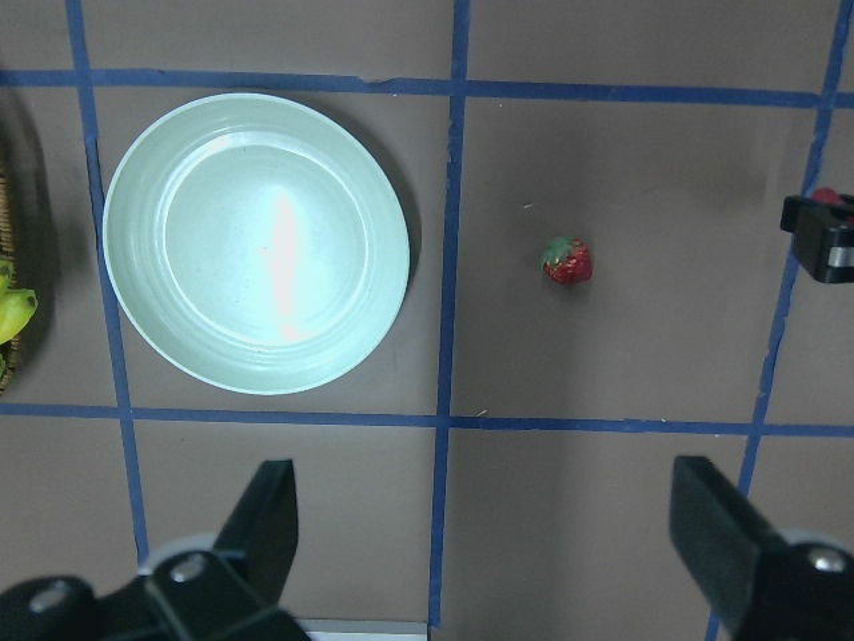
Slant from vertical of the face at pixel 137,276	56°
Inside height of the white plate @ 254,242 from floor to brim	19 mm
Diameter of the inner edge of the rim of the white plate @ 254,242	188 mm
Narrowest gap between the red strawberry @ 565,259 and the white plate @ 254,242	92 mm
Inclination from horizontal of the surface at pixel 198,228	3°
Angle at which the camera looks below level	72°
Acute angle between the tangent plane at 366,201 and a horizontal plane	22°
